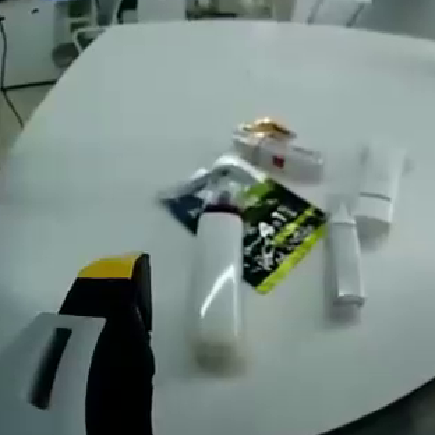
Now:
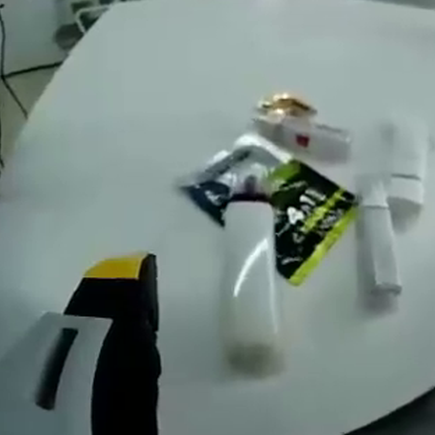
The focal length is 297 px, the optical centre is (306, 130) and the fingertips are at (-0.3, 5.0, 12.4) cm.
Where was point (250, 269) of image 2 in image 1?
[217, 277]
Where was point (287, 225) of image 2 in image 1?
[258, 238]
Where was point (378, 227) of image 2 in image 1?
[344, 243]
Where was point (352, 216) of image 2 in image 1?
[321, 232]
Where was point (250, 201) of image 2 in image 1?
[220, 213]
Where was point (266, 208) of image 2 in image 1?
[236, 221]
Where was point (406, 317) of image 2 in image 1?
[371, 327]
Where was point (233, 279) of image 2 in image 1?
[200, 285]
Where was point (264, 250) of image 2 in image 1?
[231, 259]
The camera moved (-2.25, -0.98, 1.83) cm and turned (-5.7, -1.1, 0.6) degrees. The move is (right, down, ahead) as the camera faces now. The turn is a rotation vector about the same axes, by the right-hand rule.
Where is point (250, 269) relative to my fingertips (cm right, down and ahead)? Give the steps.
Match in image 1: (217, 277)
Lens distortion: too large to triangulate
Depth ≈ 19.0 cm
Right of the camera ≈ -3.9 cm
Down from the camera ≈ 9.8 cm
Offset = (right, down, depth) - fingertips = (-3.9, 9.8, 19.0) - (-0.3, 5.0, 12.4) = (-3.6, 4.8, 6.6) cm
Is that point where the fingertips would close? no
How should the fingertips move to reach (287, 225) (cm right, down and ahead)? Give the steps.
Match in image 1: (258, 238)
Lens distortion: too large to triangulate
Depth ≈ 26.6 cm
Right of the camera ≈ -1.7 cm
Down from the camera ≈ 8.8 cm
Offset = (right, down, depth) - fingertips = (-1.7, 8.8, 26.6) - (-0.3, 5.0, 12.4) = (-1.4, 3.8, 14.2) cm
Is that point where the fingertips would close? no
